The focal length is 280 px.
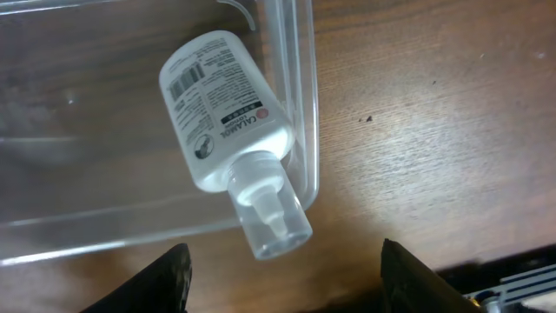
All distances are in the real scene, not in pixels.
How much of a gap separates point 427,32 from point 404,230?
0.21m

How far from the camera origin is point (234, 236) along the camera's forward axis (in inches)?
11.27

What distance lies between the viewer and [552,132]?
0.919 ft

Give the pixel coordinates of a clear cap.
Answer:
[273,222]

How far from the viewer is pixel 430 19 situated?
0.709 ft

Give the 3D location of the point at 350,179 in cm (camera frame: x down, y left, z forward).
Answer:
(2.3, -7.3, 27.4)

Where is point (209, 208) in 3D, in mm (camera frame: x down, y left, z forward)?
(50, 62, 268)

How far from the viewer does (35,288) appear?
28.3cm

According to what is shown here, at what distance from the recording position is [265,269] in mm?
313

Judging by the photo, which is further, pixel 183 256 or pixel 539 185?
pixel 539 185

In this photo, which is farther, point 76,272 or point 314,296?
point 314,296

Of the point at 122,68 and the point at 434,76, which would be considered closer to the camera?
the point at 122,68

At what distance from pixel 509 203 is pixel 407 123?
0.590 ft

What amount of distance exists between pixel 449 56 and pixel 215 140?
209 millimetres

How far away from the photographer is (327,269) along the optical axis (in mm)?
326

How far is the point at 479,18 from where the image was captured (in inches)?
8.68

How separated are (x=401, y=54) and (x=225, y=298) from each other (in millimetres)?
311

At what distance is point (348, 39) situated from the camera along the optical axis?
0.705 feet
